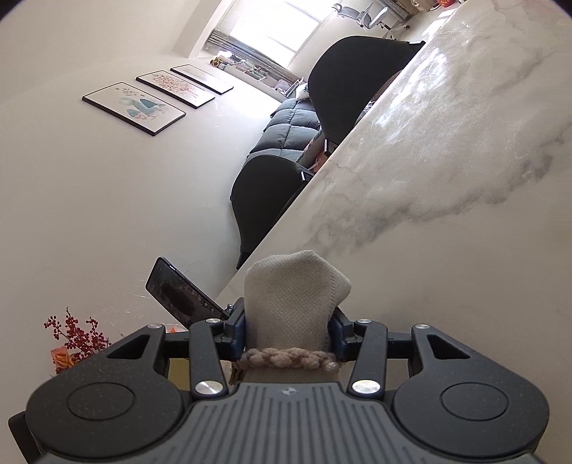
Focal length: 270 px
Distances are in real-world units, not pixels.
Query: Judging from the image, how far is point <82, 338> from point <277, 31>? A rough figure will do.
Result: about 5084 mm
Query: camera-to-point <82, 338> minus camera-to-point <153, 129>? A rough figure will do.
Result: about -894 mm
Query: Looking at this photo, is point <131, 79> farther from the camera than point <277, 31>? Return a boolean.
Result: false
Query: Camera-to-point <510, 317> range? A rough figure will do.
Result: about 86 mm
